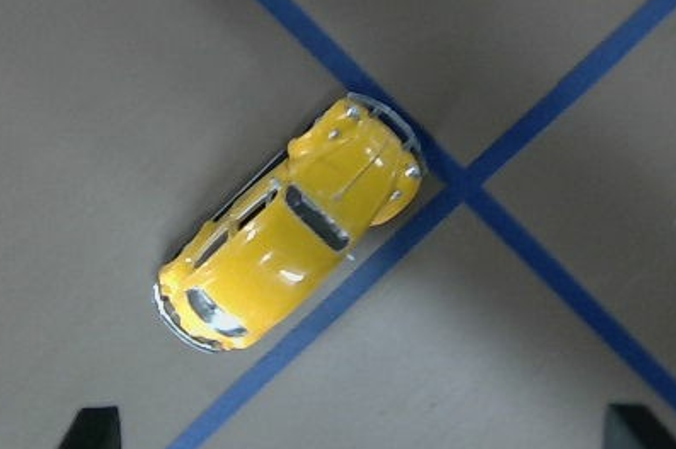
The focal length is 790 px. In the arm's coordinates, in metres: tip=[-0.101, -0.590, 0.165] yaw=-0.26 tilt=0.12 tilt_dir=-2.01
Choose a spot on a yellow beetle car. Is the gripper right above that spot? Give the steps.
Yellow beetle car: pixel (348, 174)
Where the gripper would land: (346, 214)
Error right in the image ~ 0.000 m
Error up in the image ~ 0.015 m
Image right, in the arm's axes = (cos(yaw), sin(yaw)) = (cos(-0.26), sin(-0.26)) = (0.966, -0.257)
Image up, in the arm's axes = (-sin(yaw), cos(yaw)) = (0.257, 0.966)
Move = error right * image right + error up * image up = 0.000 * (0.966, -0.257) + 0.015 * (0.257, 0.966) = (0.004, 0.014) m
Goal = tip + move = (-0.101, -0.590) + (0.004, 0.014) = (-0.097, -0.576) m
Distance to move = sqrt(0.004**2 + 0.014**2) = 0.015 m
Lined up (within 0.02 m)? 0.015 < 0.02, so yes
